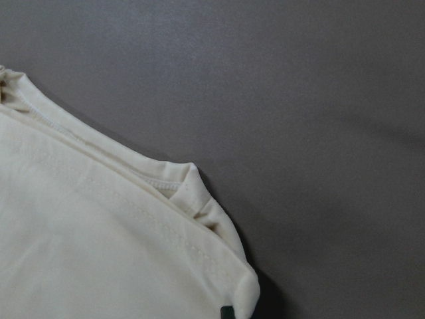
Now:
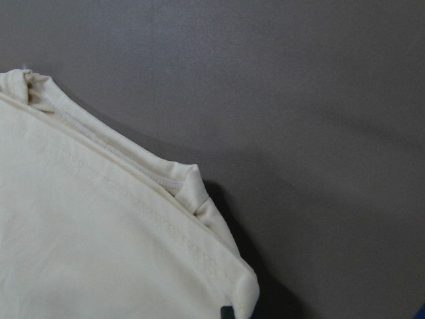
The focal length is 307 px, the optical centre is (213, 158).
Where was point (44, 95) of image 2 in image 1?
[18, 93]
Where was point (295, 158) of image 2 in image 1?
[308, 162]
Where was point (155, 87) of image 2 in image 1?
[144, 83]
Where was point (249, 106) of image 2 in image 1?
[252, 103]
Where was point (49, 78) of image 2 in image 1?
[23, 74]
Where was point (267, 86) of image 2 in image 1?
[273, 80]
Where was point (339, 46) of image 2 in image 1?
[356, 32]
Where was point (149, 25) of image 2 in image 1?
[138, 14]
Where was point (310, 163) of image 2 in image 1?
[326, 168]
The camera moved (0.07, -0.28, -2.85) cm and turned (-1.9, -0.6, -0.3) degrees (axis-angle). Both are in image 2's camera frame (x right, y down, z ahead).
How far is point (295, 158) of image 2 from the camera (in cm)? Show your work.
Same point in image 1: (308, 162)
Lens distortion: small
Corrected for the turn = (308, 162) rotated by (1.9, 0.6, 0.3) degrees = (312, 152)
Shift in x = 312 − 295 = 17 px
Pixels from centre = 312 − 213 = 99 px
Depth = (focal length × move right − pixels from centre × move ahead) ÷ shift = (307 × 0.07 − 99 × (-2.85)) ÷ 17 = (21.49 − (-282.15)) ÷ 17 = 303.64 ÷ 17 = 17.9 cm
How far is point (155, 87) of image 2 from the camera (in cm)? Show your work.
Same point in image 1: (144, 83)
Lens distortion: small
Corrected for the turn = (144, 83) rotated by (1.9, 0.6, 0.3) degrees = (147, 72)
Shift in y = 72 − 87 = -15 px
Pixels from centre = 72 − 158 = -86 px
Depth = (focal length × move down − pixels from centre × move ahead) ÷ shift = (307 × (-0.28) − (-86) × (-2.85)) ÷ (-15) = (-85.96 − 245.1) ÷ (-15) = -331.06 ÷ (-15) = 22.1 cm
